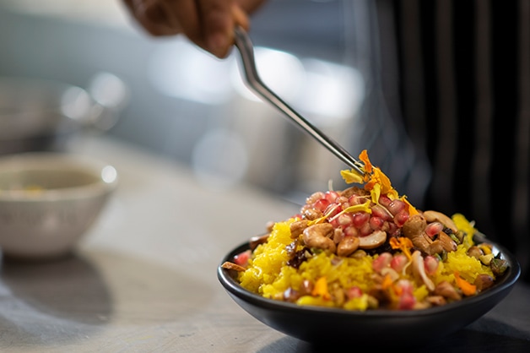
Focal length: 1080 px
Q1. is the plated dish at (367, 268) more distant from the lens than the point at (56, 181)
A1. no

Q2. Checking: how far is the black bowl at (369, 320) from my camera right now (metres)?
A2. 0.607

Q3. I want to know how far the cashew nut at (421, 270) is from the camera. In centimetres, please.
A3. 63.7

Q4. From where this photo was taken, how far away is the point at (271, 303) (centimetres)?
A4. 62.5

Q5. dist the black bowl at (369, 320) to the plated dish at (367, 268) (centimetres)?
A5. 4.0

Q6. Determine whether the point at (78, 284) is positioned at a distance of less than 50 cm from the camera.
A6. no

